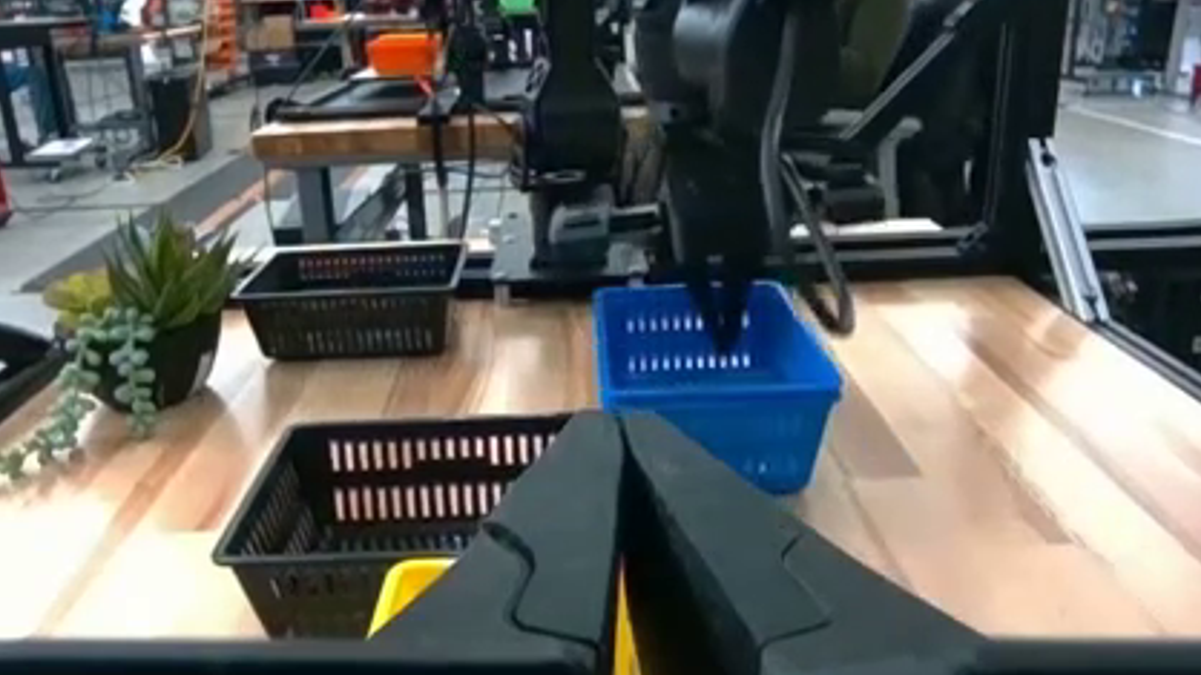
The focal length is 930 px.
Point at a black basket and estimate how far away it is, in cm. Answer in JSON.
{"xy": [346, 303], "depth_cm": 63.8}
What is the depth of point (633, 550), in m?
0.088
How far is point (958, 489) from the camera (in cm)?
45.7
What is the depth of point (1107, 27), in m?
4.643
